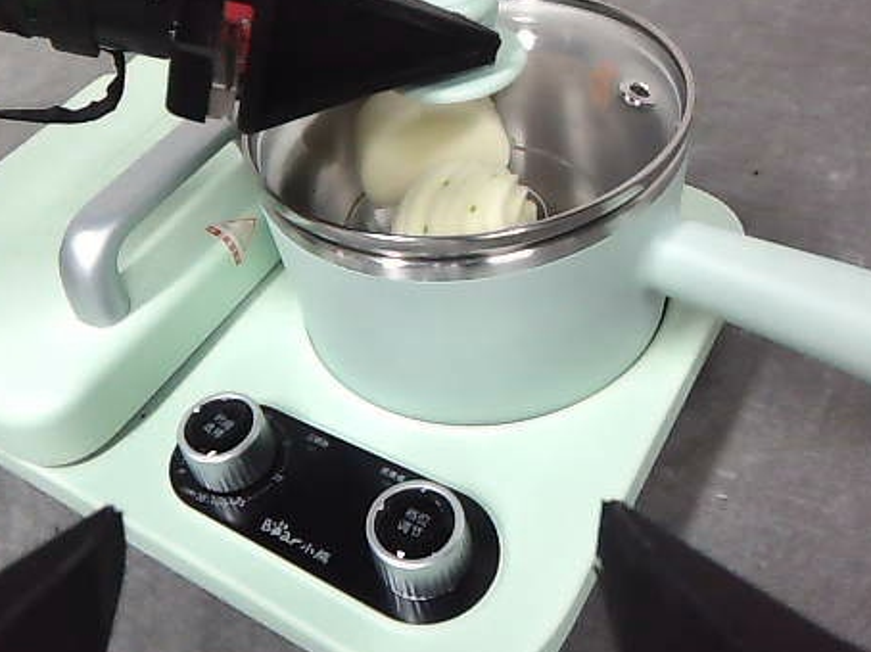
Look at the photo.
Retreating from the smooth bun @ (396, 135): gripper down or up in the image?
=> Down
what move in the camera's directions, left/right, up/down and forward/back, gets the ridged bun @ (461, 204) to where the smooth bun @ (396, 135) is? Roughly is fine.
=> Left 23 mm, up 31 mm, forward 27 mm
